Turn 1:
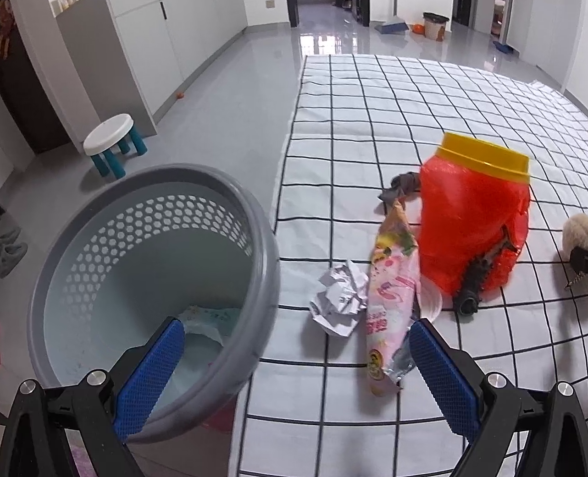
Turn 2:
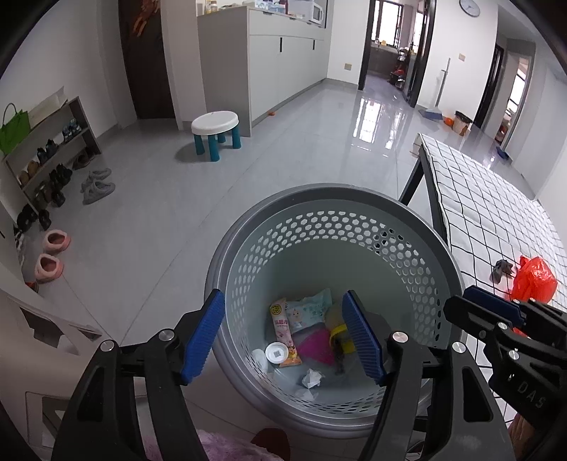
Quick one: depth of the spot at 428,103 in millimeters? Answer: Depth: 1976mm.
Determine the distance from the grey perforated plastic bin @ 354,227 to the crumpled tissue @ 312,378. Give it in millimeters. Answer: Approximately 251mm.
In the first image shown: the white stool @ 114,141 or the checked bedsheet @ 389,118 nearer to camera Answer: The nearer one is the checked bedsheet.
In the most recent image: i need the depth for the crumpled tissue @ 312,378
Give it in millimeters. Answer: About 301mm from the camera.
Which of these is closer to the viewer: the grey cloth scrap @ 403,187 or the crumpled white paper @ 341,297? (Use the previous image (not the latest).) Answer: The crumpled white paper, it seems.
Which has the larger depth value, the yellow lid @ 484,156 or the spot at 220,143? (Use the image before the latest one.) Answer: I'd go with the spot at 220,143.
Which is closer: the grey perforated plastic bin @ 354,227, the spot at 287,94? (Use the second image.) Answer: The grey perforated plastic bin @ 354,227 is closest.
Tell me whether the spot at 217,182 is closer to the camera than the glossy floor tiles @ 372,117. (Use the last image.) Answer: Yep.
